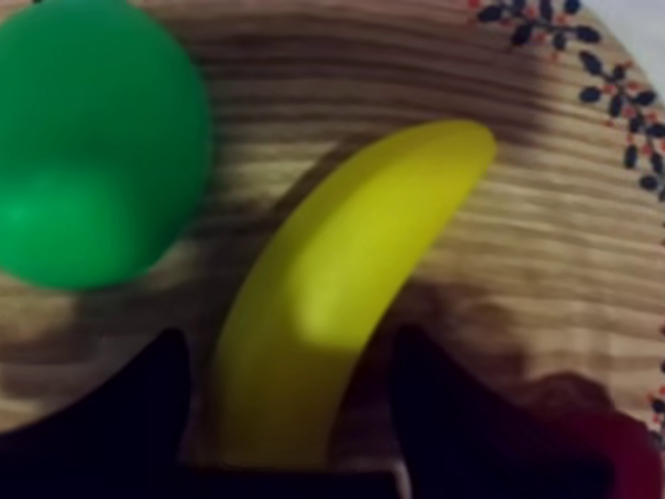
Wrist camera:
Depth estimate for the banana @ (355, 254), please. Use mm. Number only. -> 106
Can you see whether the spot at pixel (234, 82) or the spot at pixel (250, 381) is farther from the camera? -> spot at pixel (234, 82)
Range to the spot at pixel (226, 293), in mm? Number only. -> 138
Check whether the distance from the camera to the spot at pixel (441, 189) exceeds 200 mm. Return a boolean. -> False
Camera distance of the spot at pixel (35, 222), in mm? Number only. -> 85
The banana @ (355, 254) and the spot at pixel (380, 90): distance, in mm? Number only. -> 52
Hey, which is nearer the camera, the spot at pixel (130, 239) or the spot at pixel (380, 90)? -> spot at pixel (130, 239)
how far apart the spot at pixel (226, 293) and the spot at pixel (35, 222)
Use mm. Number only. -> 62
